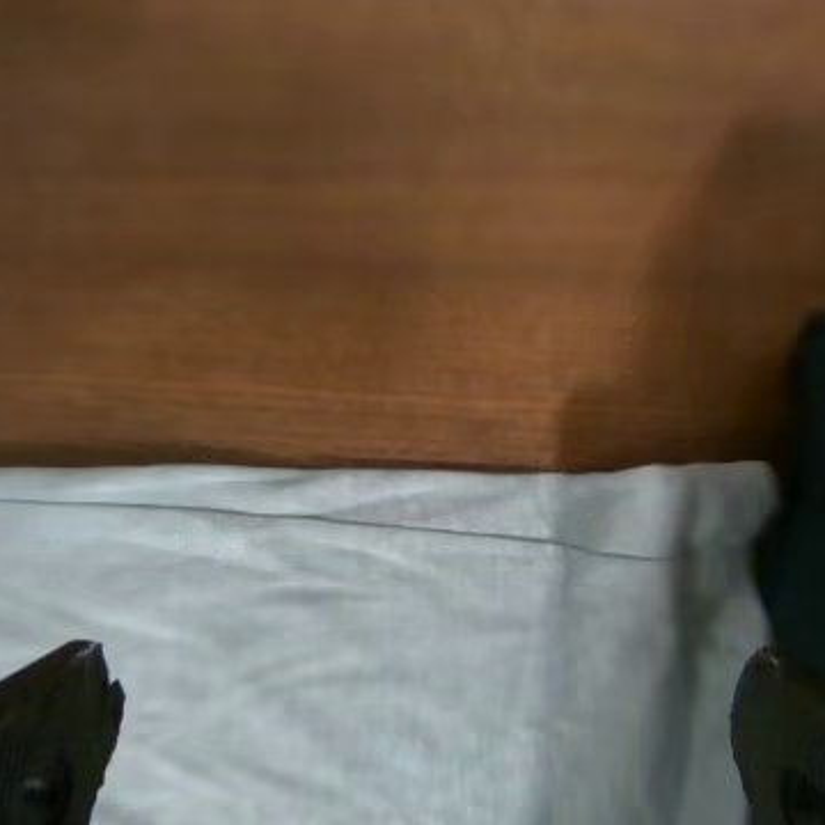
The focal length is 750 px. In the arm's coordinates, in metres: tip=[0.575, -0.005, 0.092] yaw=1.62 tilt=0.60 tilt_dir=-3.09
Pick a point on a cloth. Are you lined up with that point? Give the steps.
Cloth: pixel (418, 645)
Spot straight below the gripper: (426, 612)
Error right in the image ≈ -0.002 m
Error up in the image ≈ -0.009 m
Image right, in the arm's axes = (cos(yaw), sin(yaw)) = (cos(1.62), sin(1.62)) = (-0.049, 0.999)
Image up, in the arm's axes = (-sin(yaw), cos(yaw)) = (-0.999, -0.049)
Move = error right · image right + error up · image up = -0.002 · (-0.049, 0.999) + (-0.009) · (-0.999, -0.049) = (0.009, -0.002) m
New position = tip + move = (0.575, -0.005) + (0.009, -0.002) = (0.584, -0.007) m
Length of the move = √(0.009² + (-0.002)²) = 0.009 m
Lined up (within 0.02 m)? 0.009 < 0.02, so yes
